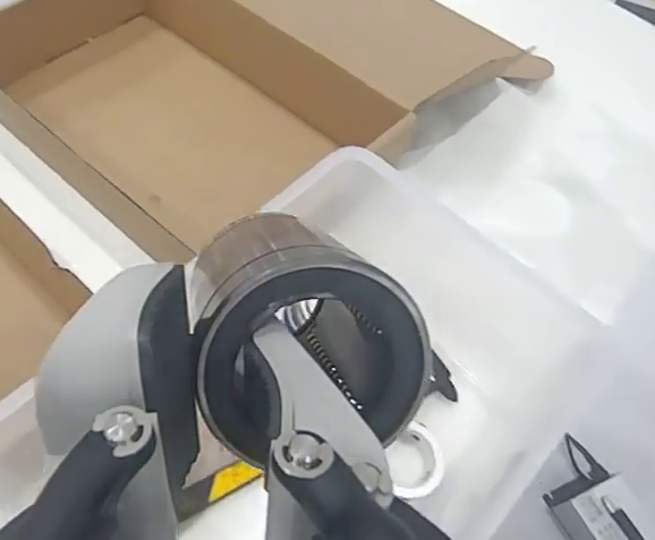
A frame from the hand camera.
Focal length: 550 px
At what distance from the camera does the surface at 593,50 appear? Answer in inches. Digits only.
26.4
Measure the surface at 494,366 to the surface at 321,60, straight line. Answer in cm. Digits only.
27.4
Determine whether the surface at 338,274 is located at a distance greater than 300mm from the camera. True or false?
false
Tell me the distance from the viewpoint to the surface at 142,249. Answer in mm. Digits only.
392
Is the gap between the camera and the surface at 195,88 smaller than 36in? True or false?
true
